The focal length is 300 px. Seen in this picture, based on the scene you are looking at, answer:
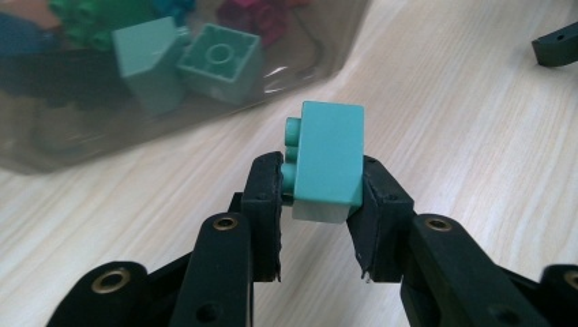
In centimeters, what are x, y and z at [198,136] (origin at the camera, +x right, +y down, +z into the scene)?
(-4.9, -1.4, 16.0)

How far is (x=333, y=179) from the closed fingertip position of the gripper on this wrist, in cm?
2.6

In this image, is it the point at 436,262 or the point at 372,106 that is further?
the point at 372,106

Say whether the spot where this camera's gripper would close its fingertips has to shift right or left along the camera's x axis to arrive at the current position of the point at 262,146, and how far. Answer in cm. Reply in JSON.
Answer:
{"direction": "left", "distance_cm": 2.4}

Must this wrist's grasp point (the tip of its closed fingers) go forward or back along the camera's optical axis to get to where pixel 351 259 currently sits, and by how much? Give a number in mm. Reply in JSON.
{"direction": "forward", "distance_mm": 19}

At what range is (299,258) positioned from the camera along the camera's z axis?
0.133m

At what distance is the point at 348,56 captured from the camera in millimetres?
166

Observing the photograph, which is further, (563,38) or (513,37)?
(513,37)

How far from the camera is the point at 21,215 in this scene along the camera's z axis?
142 mm

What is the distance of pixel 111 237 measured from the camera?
0.137m

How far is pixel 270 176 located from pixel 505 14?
217 mm

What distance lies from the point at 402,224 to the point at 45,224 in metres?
0.160

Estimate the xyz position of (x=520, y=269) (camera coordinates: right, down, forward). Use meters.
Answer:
(0.103, 0.047, 0.130)

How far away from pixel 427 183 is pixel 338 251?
57 millimetres

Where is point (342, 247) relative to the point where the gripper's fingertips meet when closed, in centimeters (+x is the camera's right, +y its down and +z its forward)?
(1.5, 3.1, 2.1)

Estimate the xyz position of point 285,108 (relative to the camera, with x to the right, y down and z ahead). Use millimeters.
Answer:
(-2, -31, 167)

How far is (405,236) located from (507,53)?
0.578 feet

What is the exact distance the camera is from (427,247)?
0.205 feet

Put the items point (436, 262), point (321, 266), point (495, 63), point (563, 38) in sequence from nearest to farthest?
1. point (436, 262)
2. point (321, 266)
3. point (563, 38)
4. point (495, 63)

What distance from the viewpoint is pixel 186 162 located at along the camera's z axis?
153 mm

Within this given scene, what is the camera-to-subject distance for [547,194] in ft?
0.475

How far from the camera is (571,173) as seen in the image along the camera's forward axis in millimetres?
149

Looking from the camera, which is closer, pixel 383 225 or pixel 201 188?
pixel 383 225

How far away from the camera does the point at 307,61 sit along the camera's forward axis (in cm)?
15.1

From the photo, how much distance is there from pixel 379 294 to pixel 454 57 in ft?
0.489

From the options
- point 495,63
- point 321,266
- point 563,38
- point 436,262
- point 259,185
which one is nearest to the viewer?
point 436,262

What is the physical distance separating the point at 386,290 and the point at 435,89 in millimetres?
117
